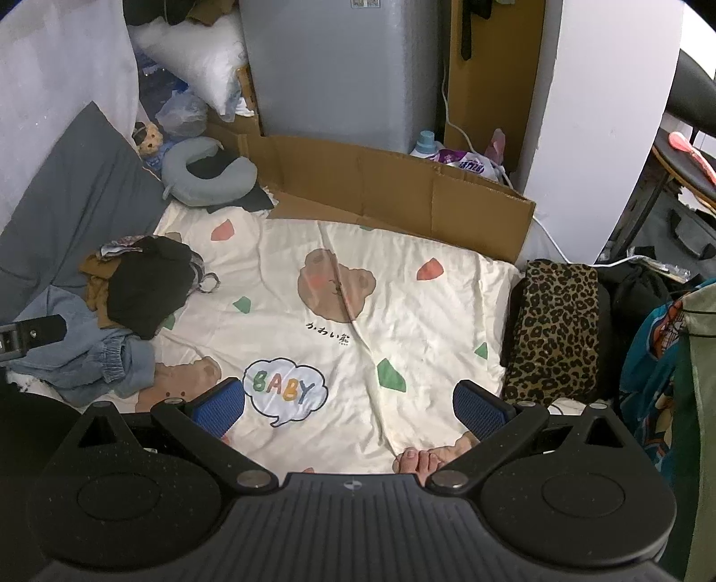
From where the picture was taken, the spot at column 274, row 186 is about 103.5 cm away.
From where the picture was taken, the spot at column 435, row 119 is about 93.0 cm away.
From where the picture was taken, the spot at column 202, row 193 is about 86.1 cm away.
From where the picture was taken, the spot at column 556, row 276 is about 64.6 cm away.
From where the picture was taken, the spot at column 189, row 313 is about 75.9 cm away.
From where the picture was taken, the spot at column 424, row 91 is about 78.5 cm away.
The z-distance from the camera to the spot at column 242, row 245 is 87.0 cm.
